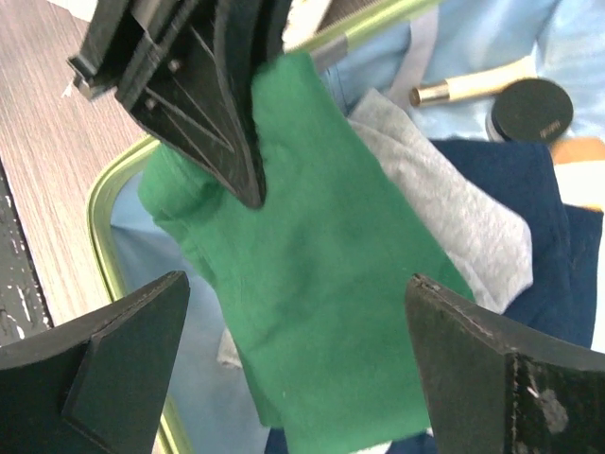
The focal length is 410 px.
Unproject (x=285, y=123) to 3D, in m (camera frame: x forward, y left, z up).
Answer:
(0.176, 0.007, 0.044)

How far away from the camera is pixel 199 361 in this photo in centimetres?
31.8

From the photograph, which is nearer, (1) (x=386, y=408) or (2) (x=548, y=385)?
(2) (x=548, y=385)

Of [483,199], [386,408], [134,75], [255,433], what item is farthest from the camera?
[255,433]

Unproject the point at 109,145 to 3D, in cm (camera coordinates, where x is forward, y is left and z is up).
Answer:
(43.1, 20.4, 8.6)

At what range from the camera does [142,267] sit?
308 millimetres

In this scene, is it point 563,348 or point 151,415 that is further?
point 151,415

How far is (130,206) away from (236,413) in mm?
183

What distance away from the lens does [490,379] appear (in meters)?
0.083

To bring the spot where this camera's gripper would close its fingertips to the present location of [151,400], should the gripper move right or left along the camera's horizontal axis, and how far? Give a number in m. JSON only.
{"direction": "left", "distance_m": 0.039}

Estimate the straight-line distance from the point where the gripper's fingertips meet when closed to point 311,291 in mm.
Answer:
80

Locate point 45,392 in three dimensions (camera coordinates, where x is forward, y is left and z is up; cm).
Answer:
(6.7, 4.3, -2.8)

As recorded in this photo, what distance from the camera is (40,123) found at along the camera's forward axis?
1.474ft

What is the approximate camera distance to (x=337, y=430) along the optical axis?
0.855 feet

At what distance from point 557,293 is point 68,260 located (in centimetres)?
44.0

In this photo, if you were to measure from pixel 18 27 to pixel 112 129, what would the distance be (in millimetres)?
191

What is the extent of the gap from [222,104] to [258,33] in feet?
0.108

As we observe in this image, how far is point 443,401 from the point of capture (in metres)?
0.109

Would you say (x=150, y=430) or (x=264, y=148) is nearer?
(x=150, y=430)

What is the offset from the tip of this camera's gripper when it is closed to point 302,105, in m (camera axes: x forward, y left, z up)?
(0.020, -0.003, 0.070)

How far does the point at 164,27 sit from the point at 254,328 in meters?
0.165

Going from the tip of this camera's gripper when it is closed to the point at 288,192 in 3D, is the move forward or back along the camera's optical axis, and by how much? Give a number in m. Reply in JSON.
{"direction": "forward", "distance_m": 0.053}

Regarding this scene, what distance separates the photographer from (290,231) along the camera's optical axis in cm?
21.3

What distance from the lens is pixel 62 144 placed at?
440 millimetres

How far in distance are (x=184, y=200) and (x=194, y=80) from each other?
0.065m

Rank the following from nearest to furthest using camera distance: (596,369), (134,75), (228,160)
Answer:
(596,369) → (134,75) → (228,160)

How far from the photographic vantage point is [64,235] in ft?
1.373
